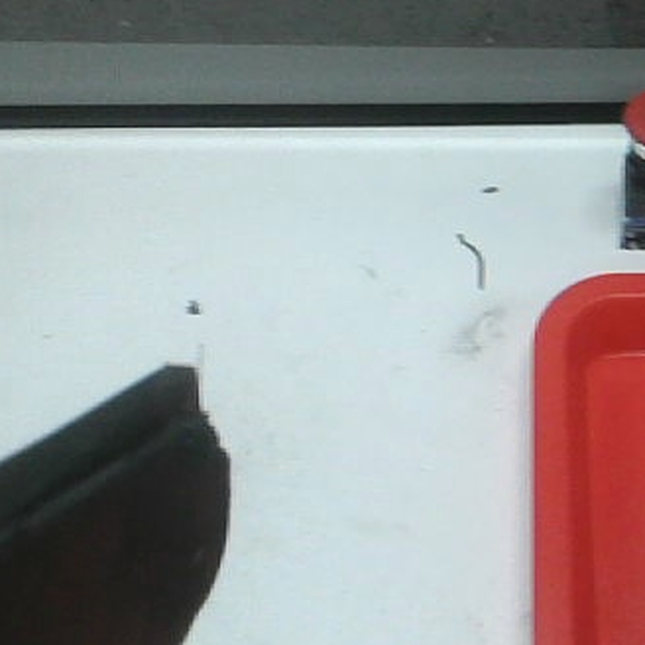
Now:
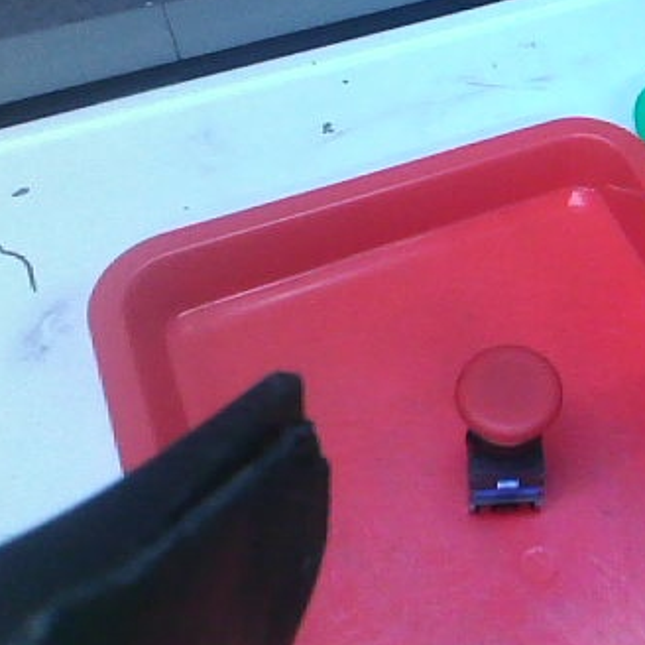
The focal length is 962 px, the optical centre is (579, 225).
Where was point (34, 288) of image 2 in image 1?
[481, 285]
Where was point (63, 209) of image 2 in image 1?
[526, 216]
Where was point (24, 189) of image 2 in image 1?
[494, 188]
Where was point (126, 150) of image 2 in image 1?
[591, 175]
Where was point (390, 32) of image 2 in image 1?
out of view
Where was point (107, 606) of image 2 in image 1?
on the gripper
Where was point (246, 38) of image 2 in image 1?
out of view
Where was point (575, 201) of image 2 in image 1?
out of view
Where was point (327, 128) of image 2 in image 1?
out of view
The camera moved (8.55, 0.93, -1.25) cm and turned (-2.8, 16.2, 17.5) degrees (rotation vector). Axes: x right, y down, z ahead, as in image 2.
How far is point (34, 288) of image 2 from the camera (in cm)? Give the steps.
Match in image 1: (481, 285)
Lens distortion: small
Without the rotation = (481, 285) rotated by (2.8, -16.2, -17.5) degrees = (213, 313)
Parallax in x = 213 - 34 = 179 px
Pixels from centre = 213 - 579 = -366 px
Depth = (focal length * move right - pixels from centre * move ahead) / parallax = (962 * 8.55 - (-366) * (-1.25)) / 179 = (8225.1 - 457.5) / 179 = 7767.6 / 179 = 43.4 cm
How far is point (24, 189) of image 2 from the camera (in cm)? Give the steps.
Match in image 1: (494, 188)
Lens distortion: small
Without the rotation = (494, 188) rotated by (2.8, -16.2, -17.5) degrees = (193, 210)
Parallax in x = 193 - 24 = 169 px
Pixels from centre = 193 - 579 = -386 px
Depth = (focal length * move right - pixels from centre * move ahead) / parallax = (962 * 8.55 - (-386) * (-1.25)) / 169 = (8225.1 - 482.5) / 169 = 7742.6 / 169 = 45.8 cm
